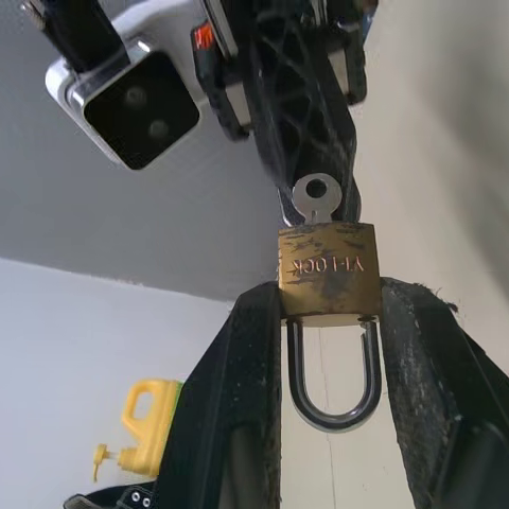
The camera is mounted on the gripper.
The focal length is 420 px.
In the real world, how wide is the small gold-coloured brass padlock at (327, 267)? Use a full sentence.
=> The true width of the small gold-coloured brass padlock at (327, 267) is 0.023 meters.
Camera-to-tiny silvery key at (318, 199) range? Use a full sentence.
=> The z-distance from the camera to the tiny silvery key at (318, 199) is 0.115 meters.
